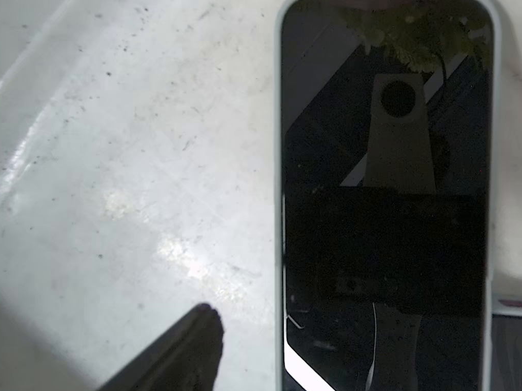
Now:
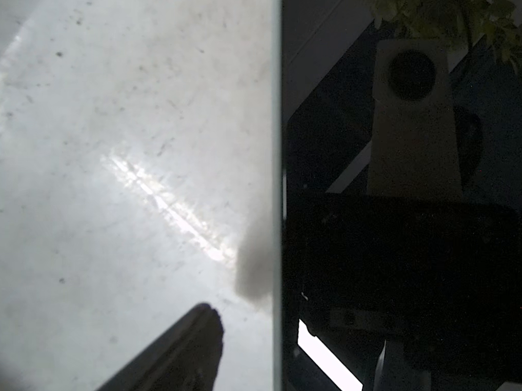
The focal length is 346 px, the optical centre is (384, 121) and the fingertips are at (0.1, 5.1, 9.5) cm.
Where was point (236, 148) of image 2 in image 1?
[244, 142]
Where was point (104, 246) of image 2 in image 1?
[137, 225]
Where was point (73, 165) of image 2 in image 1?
[114, 160]
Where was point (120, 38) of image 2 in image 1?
[157, 60]
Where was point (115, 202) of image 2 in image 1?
[147, 189]
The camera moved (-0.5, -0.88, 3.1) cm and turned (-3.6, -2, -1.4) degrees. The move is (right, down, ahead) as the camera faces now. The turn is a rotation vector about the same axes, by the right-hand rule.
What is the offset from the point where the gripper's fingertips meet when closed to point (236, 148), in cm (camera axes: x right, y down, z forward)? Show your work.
Same point in image 1: (244, 142)
Lens distortion: small
With the camera's turn undone = (244, 142) rotated by (3.6, 2, 1.4) degrees = (258, 117)
Shift in y = 117 − 148 = -31 px
Pixels from centre = 117 − 121 = -4 px
Depth = (focal length × move down − pixels from centre × move ahead) ÷ shift = (346 × (-0.88) − (-4) × 3.1) ÷ (-31) = (-304.48 − (-12.4)) ÷ (-31) = -292.08 ÷ (-31) = 9.4 cm
Right of the camera = (x − centre x) × depth ÷ focal length = (236 − 384) × 9.4 ÷ 346 = -4.0 cm
Down from the camera = (y − centre y) × depth ÷ focal length = (148 − 121) × 9.4 ÷ 346 = 0.7 cm
From the fingertips = (right, down, depth) − fingertips = (-4.0, 0.7, 9.4) − (0.1, 5.1, 9.5) = (-4.1, -4.4, -0.1) cm
Between the fingers? no
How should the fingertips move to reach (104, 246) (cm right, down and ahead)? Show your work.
Same point in image 1: (137, 225)
Lens distortion: small
With the camera's turn undone = (137, 225) rotated by (3.6, 2, 1.4) degrees = (156, 194)
Shift in x = 156 − 104 = 52 px
Pixels from centre = 156 − 384 = -228 px
Depth = (focal length × move right − pixels from centre × move ahead) ÷ shift = (346 × (-0.5) − (-228) × 3.1) ÷ 52 = (-173 − (-706.8)) ÷ 52 = 533.8 ÷ 52 = 10.3 cm
Right of the camera ≈ -8.3 cm
Down from the camera ≈ 3.5 cm
From the fingertips = (right, down, depth) − fingertips = (-8.3, 3.5, 10.3) − (0.1, 5.1, 9.5) = (-8.4, -1.6, 0.8) cm
Between the fingers? no
